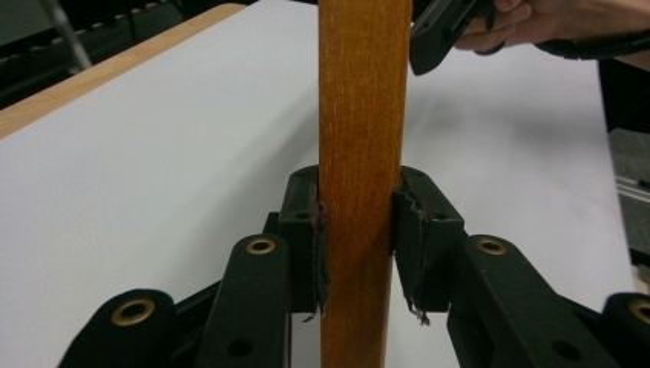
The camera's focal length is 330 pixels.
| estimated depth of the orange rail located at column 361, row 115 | 83 mm |
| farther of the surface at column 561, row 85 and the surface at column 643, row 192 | the surface at column 643, row 192 |
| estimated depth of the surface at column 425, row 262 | 73 mm |
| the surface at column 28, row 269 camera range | 209 mm |
